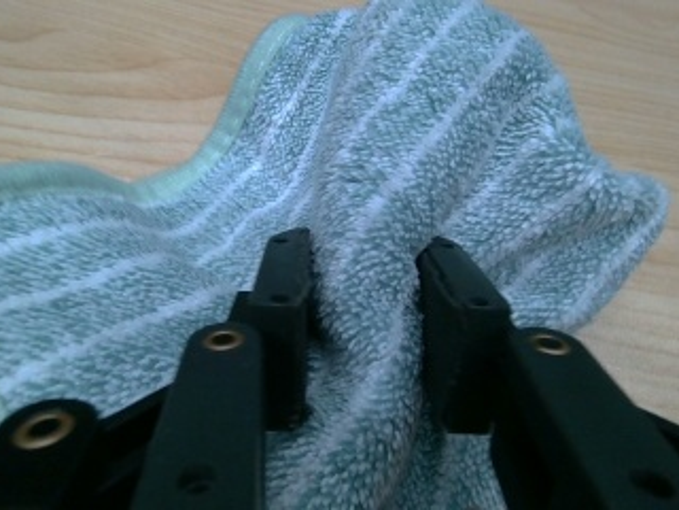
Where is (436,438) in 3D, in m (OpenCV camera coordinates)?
(0.019, 0.036, 0.090)

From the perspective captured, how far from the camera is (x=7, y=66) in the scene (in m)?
0.168

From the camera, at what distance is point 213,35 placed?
0.186 m

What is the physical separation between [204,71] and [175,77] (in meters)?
0.011

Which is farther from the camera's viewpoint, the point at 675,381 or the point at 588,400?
the point at 675,381

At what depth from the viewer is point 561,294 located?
107 mm

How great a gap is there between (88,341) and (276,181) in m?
0.070

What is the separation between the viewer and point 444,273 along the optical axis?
0.085 m

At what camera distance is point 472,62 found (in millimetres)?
101

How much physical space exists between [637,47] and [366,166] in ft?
0.581

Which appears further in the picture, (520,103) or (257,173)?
(257,173)

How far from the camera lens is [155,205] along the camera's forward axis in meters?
0.129

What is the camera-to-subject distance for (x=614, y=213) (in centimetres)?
10.8

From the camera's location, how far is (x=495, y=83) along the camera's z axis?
102mm

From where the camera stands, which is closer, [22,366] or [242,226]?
[22,366]

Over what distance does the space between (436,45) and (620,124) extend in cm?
11.1

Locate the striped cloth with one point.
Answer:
[319, 192]

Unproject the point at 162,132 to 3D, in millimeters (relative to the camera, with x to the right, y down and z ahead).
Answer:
(-61, -42, 156)
